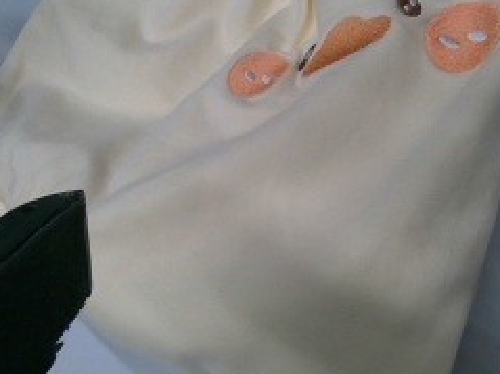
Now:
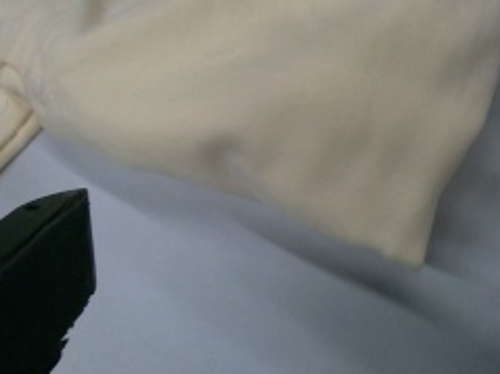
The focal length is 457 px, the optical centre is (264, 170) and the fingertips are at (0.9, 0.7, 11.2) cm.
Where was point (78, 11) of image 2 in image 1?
[83, 175]
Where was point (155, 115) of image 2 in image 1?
[141, 312]
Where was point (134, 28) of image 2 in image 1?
[128, 216]
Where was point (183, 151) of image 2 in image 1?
[164, 352]
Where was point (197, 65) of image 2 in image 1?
[182, 265]
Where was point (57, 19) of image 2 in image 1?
[64, 184]
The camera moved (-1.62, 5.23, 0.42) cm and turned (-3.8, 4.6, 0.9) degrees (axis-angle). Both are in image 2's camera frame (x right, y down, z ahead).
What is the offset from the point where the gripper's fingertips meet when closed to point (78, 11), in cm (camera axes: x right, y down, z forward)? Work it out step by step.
In image 1: (83, 175)
Lens distortion: small
Without the rotation = (83, 175) rotated by (3.8, -4.6, -0.9) degrees = (39, 148)
Shift in y = 148 - 11 = 137 px
Pixels from centre = 148 - 170 = -22 px
Depth = (focal length × move down - pixels from centre × move ahead) / shift = (457 × 5.23 - (-22) × 0.42) / 137 = (2390.11 - (-9.24)) / 137 = 2399.35 / 137 = 17.5 cm
Right of the camera = (x - centre x) × depth / focal length = (78 - 264) × 17.5 / 457 = -7.1 cm
Down from the camera = (y - centre y) × depth / focal length = (11 - 170) × 17.5 / 457 = -6.1 cm
From the fingertips = (right, down, depth) - fingertips = (-7.1, -6.1, 17.5) - (0.9, 0.7, 11.2) = (-8.0, -6.8, 6.3) cm
Between the fingers? no
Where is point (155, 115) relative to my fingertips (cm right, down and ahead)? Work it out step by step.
In image 1: (141, 312)
Lens distortion: small
Without the rotation = (141, 312) rotated by (3.8, -4.6, -0.9) degrees = (105, 285)
Shift in y = 285 - 115 = 170 px
Pixels from centre = 285 - 170 = 115 px
Depth = (focal length × move down - pixels from centre × move ahead) / shift = (457 × 5.23 - 115 × 0.42) / 170 = (2390.11 - 48.3) / 170 = 2341.81 / 170 = 13.8 cm
Right of the camera = (x - centre x) × depth / focal length = (155 - 264) × 13.8 / 457 = -3.3 cm
Down from the camera = (y - centre y) × depth / focal length = (115 - 170) × 13.8 / 457 = -1.7 cm
From the fingertips = (right, down, depth) - fingertips = (-3.3, -1.7, 13.8) - (0.9, 0.7, 11.2) = (-4.2, -2.4, 2.6) cm
Between the fingers? no
